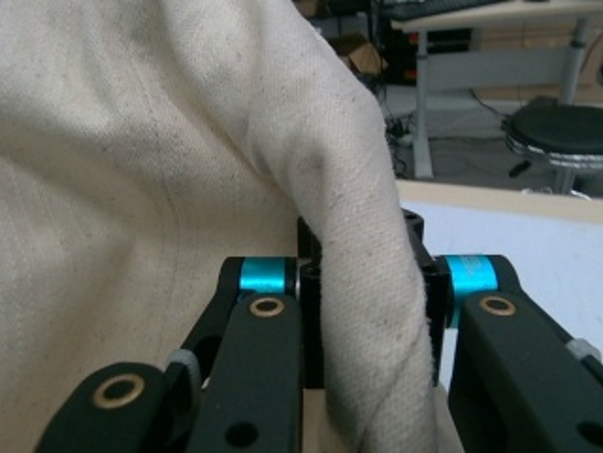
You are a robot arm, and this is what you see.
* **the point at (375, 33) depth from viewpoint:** 255 cm
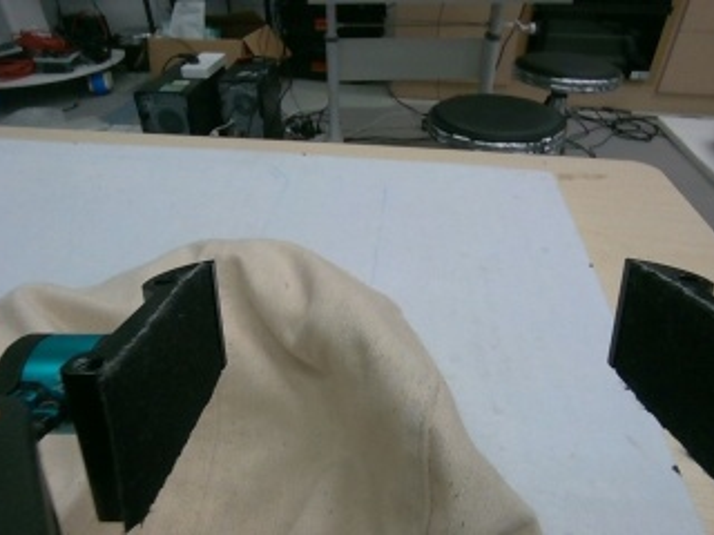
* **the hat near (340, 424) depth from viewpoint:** 16 cm
